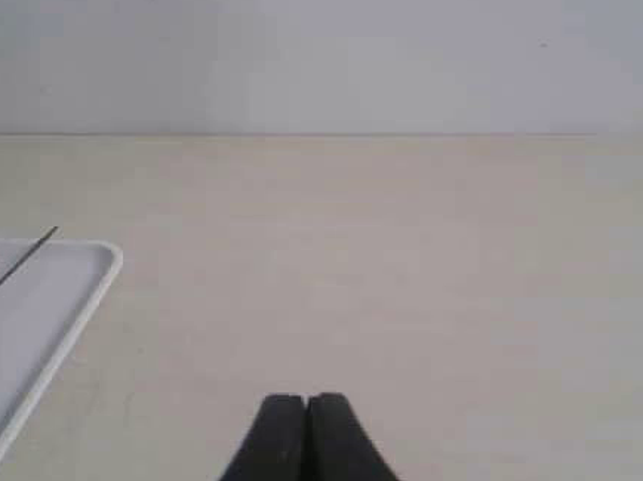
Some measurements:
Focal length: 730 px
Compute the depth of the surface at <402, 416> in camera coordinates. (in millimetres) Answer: 358 millimetres
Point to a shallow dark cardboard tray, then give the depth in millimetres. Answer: No shallow dark cardboard tray in view
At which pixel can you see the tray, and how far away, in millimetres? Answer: <62, 339>, 406 millimetres
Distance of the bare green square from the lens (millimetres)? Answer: Bare green square not visible
